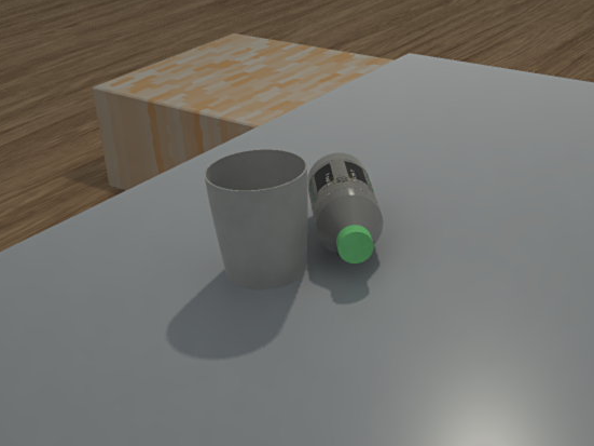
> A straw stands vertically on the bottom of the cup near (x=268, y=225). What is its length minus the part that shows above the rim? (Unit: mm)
93
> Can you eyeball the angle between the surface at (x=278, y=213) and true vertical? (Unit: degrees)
4
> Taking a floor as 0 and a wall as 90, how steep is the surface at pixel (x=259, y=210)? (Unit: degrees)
86
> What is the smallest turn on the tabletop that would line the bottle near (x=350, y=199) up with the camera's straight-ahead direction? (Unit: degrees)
2
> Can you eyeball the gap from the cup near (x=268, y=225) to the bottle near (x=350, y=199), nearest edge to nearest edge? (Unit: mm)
9
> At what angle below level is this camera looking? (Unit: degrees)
27
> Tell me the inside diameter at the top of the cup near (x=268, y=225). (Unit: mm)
84
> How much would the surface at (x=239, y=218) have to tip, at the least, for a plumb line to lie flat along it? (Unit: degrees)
4
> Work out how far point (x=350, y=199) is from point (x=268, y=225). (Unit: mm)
86
